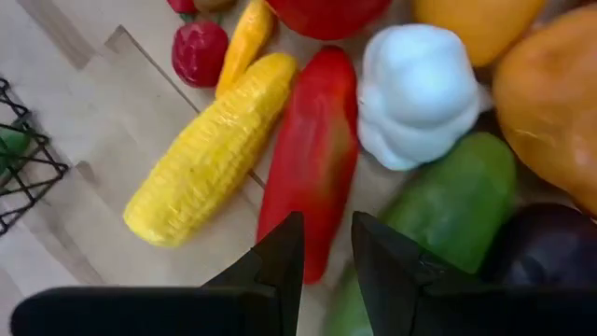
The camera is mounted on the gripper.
Given the gripper's current pointing direction, how far ahead of the fingertips is the long red pepper at (312, 160) (centimeters)? Roughly is fine.
4 cm
The yellow corn cob at (210, 153) is the target. How far do I shift sideways and vertically to align (centimeters)? Roughly is fine.
5 cm left, 1 cm up
Where does the white bulb at (416, 93) sit laterally compared with the fingertips (centimeters)? Roughly is fine.
3 cm right
How far away from the fingertips is the green cucumber at (448, 210) (centimeters)? Roughly is fine.
5 cm
If the end effector travels 9 cm straight along where it's pointed, does it stop short of the yellow corn cob at (210, 153)?
no
